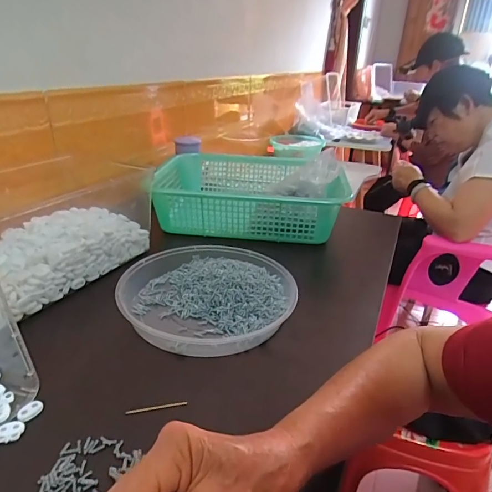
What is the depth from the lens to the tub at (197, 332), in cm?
53.2
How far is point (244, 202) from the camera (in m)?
0.740
